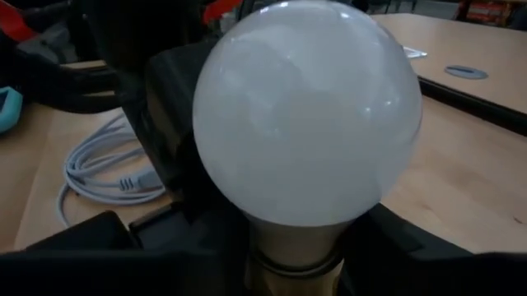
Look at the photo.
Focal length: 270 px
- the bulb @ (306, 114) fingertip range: 0.06 meters
